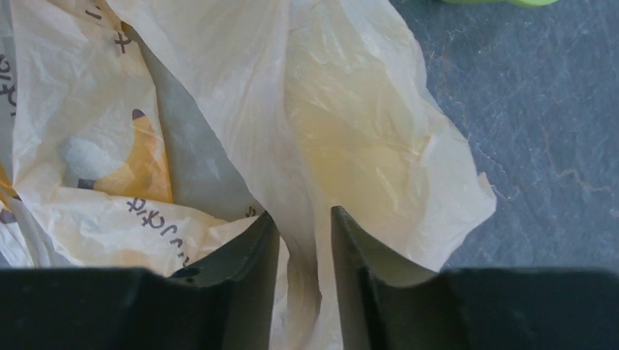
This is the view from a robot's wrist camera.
> Tell me the distance between the camera and the bag seen at [350, 131].
160 millimeters.
> Which object has the greater depth, point [264, 84] or point [575, 112]?
Point [575, 112].
> Please report the distance between the lens and point [536, 318].
30 millimeters.
